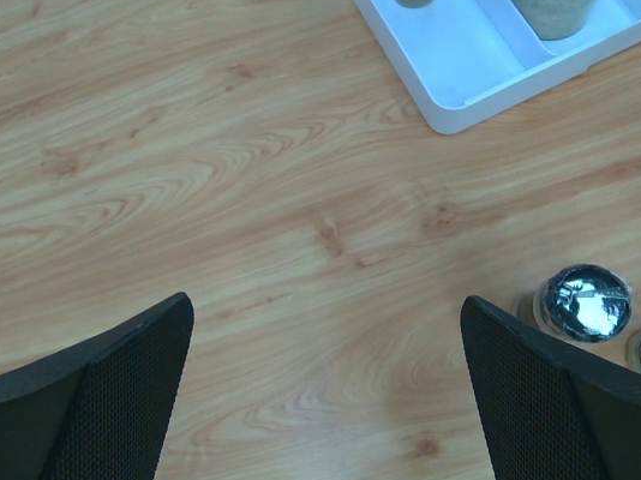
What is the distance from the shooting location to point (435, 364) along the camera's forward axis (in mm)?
339

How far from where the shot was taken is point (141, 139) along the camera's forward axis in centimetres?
42.8

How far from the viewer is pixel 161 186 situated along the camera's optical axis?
0.412 meters

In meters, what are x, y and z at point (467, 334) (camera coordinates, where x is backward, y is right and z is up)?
(-0.141, 0.045, -0.029)

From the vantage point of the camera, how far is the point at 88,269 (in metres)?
0.402

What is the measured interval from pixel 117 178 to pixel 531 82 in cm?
35.5

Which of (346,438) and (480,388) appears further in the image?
(346,438)

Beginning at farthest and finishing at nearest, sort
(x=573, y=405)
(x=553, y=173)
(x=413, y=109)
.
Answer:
1. (x=413, y=109)
2. (x=553, y=173)
3. (x=573, y=405)

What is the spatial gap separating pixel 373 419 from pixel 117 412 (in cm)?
26.9

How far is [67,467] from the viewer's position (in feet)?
0.258

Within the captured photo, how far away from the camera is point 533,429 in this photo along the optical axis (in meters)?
0.095

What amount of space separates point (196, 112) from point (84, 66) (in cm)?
13.5

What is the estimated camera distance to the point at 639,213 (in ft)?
1.130

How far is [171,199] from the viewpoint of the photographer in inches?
16.05

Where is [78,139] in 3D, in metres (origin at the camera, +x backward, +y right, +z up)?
(-0.439, -0.226, 0.094)

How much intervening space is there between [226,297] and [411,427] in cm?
17.2

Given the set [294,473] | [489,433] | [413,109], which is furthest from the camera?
[413,109]

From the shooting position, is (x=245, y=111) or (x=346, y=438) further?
(x=245, y=111)

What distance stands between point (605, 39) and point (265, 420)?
38.0 cm

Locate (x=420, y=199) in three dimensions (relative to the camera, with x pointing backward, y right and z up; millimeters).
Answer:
(-373, 80, 32)

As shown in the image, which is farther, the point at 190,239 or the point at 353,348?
the point at 190,239

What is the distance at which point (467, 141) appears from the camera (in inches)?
14.96

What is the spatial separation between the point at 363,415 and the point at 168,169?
0.863 feet
